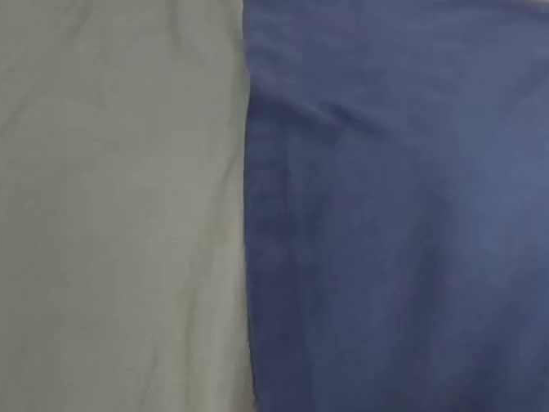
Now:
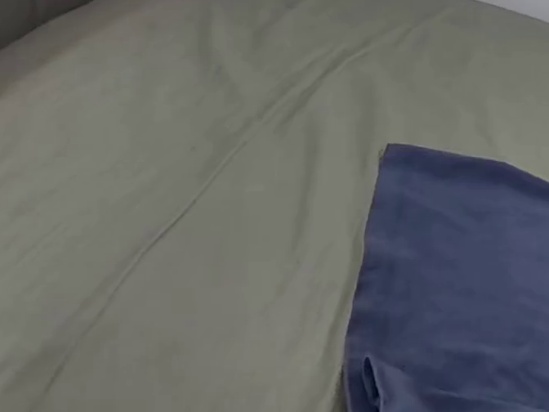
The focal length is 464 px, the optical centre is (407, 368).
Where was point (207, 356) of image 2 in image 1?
[100, 165]
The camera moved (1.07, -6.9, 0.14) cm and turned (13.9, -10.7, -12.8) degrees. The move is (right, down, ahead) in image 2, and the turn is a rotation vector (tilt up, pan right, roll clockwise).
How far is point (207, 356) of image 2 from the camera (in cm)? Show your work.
In image 1: (100, 165)
Lens distortion: too large to triangulate
Depth ≈ 21.9 cm
